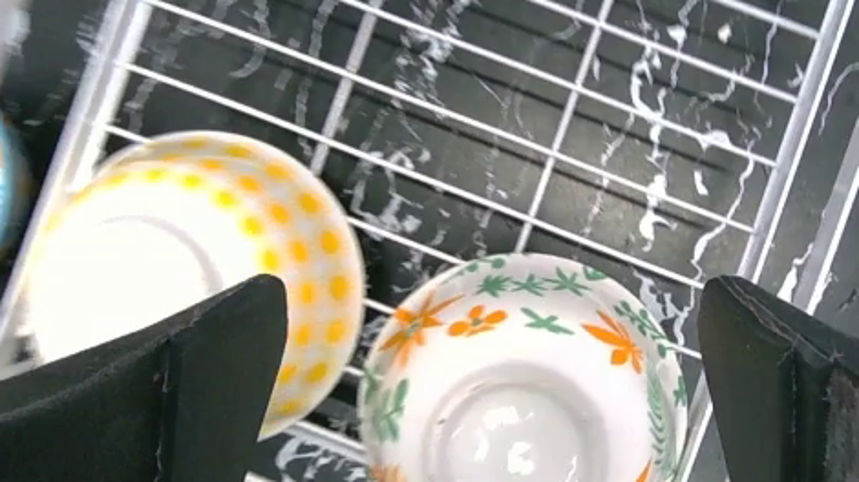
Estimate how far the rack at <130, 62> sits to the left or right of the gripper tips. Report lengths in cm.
14.6 cm to the left
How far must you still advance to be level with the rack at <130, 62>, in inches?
approximately 5.6 in
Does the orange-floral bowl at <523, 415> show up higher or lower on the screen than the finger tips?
lower
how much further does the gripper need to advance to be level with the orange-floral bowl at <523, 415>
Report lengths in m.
approximately 0.010 m
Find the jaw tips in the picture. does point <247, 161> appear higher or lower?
higher
